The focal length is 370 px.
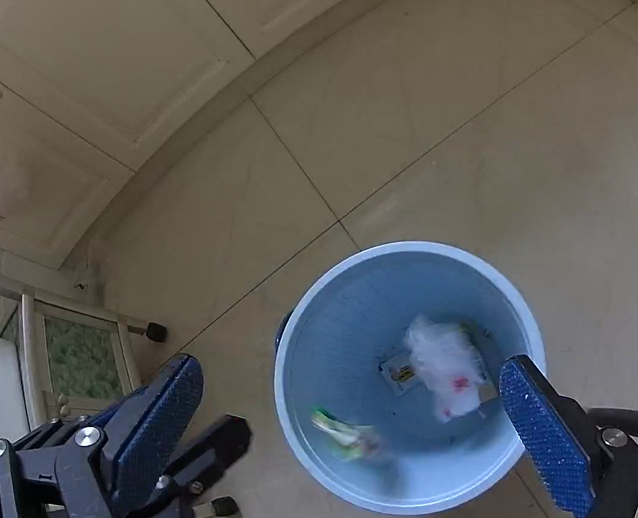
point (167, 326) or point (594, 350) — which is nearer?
point (594, 350)

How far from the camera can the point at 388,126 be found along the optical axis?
0.754 meters

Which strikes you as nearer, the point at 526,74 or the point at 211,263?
the point at 526,74

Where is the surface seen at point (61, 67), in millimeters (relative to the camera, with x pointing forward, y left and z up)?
(601, 580, 413)

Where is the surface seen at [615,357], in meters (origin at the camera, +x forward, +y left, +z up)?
(0.429, -0.453, -0.157)

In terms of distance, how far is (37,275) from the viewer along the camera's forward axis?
3.116 ft

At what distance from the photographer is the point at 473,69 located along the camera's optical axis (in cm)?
70.4

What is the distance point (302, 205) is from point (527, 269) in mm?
463

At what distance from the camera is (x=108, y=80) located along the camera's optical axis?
69.8 centimetres

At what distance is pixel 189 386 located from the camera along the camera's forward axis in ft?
0.335

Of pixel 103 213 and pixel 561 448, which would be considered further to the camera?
pixel 103 213

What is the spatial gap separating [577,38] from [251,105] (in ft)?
2.818

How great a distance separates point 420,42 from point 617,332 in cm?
77.4

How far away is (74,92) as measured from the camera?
0.669m

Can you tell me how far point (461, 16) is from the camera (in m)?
0.763

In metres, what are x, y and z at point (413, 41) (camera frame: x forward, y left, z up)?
(0.801, -0.227, 0.544)

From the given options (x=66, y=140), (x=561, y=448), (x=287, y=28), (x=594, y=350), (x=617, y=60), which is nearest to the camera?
(x=561, y=448)

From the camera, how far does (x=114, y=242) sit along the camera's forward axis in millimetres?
1063

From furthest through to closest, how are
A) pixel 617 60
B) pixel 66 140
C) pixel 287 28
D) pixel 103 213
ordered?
pixel 103 213, pixel 287 28, pixel 66 140, pixel 617 60

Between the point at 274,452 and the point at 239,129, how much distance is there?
777 millimetres

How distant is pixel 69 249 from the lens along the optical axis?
1.004 metres

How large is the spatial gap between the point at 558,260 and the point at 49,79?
3.548 ft

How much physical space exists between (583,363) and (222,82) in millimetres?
1001
